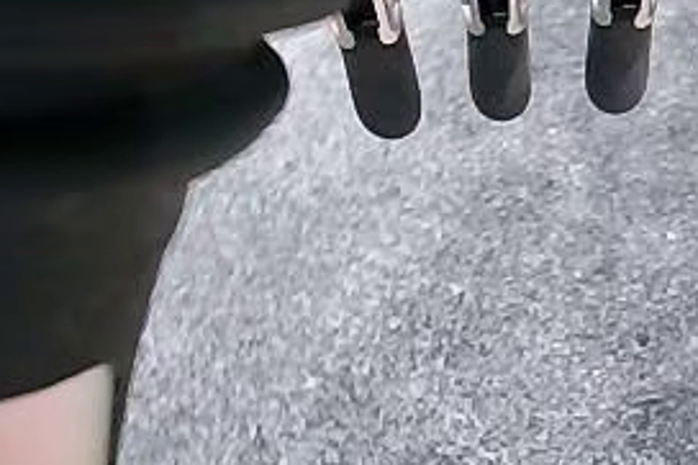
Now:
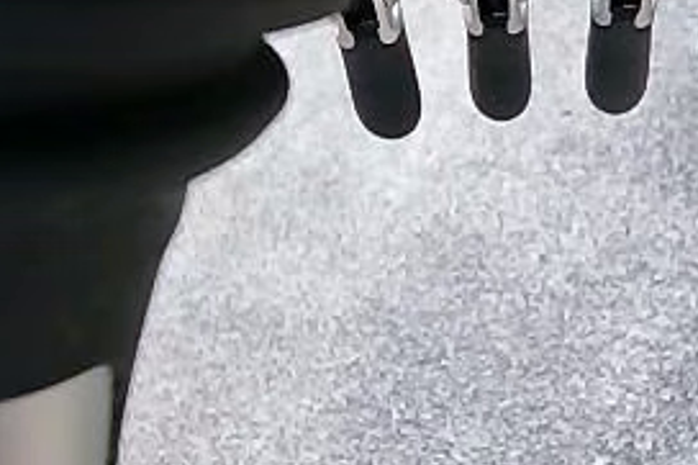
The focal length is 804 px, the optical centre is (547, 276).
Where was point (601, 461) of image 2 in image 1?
[313, 381]
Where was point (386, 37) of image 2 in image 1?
on the gripper
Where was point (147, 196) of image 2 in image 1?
on the gripper
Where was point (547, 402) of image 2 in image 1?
[266, 314]
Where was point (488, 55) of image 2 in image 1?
on the gripper
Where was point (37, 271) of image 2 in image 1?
on the gripper
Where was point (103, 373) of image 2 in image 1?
on the gripper
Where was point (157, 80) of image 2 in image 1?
on the gripper
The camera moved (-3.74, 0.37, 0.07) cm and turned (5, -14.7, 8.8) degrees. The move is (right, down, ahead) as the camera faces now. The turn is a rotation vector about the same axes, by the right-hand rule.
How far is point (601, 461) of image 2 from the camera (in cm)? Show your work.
Match in image 1: (313, 381)
Lens distortion: small
Without the rotation = (313, 381) rotated by (-5, 14.7, -8.8) degrees = (546, 467)
Disparity in x = 546 - 601 = -55 px
Pixels from centre = 546 - 547 = -1 px
Depth = (focal length * move right - pixels from centre * move ahead) / disparity = (804 * (-3.74) - (-1) * 0.07) / (-55) = (-3006.96 - (-0.07)) / (-55) = -3006.89 / (-55) = 54.7 cm
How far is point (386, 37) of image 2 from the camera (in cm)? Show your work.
Match in image 1: it moves with the camera, so can't triangulate
Depth ~ 16.7 cm
